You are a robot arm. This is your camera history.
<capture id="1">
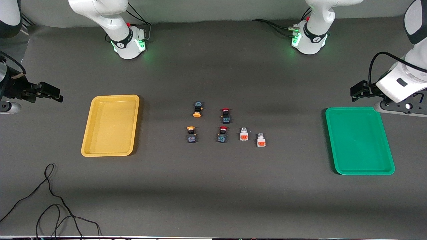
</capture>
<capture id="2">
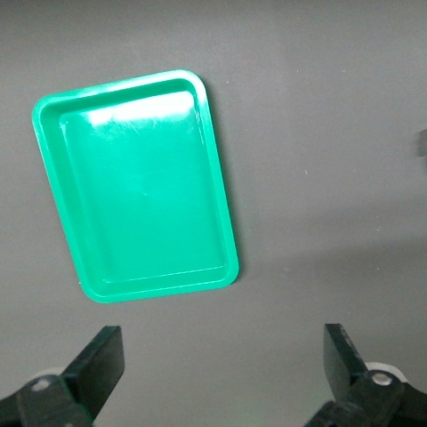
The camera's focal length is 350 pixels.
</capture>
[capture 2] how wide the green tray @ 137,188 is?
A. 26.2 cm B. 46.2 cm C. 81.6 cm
A
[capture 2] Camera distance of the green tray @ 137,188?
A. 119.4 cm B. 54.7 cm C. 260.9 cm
B
